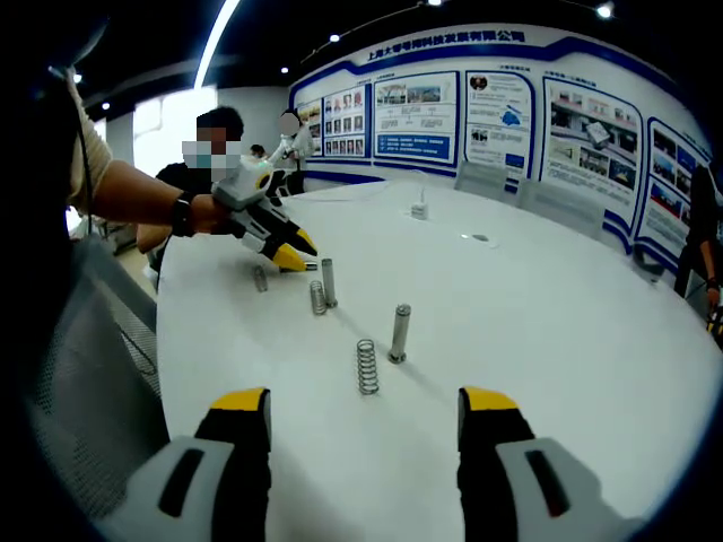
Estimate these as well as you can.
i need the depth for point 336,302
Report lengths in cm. 27.4 centimetres.
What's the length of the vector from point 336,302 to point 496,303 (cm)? 20.6 centimetres.
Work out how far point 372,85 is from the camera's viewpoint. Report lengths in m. 2.246 metres.
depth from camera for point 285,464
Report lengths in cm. 11.9 centimetres.
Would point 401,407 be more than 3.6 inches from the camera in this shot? Yes.
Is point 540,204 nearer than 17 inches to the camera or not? No.
